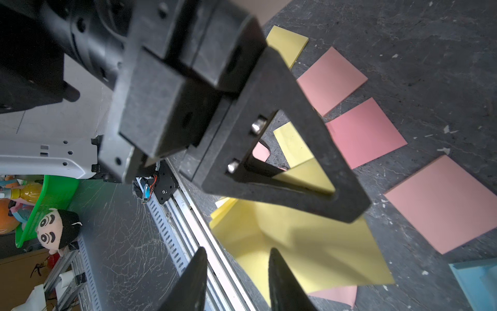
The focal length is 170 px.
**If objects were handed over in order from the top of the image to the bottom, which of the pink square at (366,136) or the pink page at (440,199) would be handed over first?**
the pink square

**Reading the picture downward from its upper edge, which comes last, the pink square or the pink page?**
the pink page

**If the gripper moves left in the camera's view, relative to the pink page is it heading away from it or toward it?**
away from it

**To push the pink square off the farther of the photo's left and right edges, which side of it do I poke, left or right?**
right

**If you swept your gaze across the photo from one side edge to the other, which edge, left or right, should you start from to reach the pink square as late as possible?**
left

